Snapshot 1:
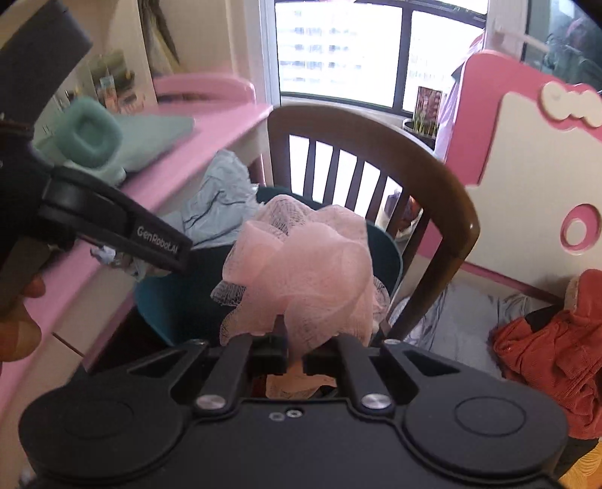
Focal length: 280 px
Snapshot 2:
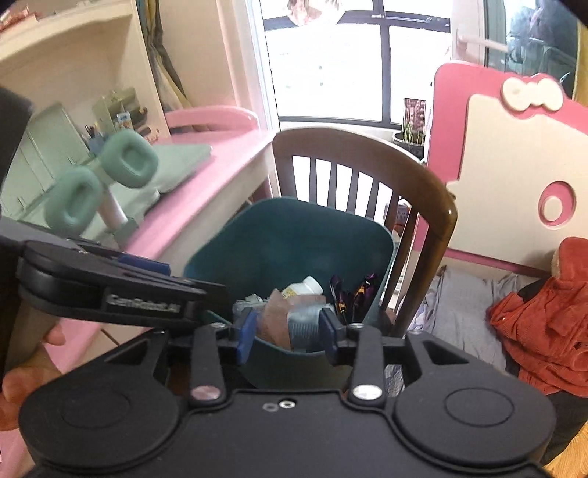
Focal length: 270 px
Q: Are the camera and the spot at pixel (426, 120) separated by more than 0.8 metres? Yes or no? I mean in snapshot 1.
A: yes
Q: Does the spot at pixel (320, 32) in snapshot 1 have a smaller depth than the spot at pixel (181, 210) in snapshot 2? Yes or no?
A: no
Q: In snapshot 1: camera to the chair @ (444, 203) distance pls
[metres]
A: roughly 0.310 metres
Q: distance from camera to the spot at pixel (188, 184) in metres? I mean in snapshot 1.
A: roughly 0.380 metres
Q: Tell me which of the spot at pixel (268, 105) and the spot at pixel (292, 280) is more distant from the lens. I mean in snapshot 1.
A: the spot at pixel (268, 105)
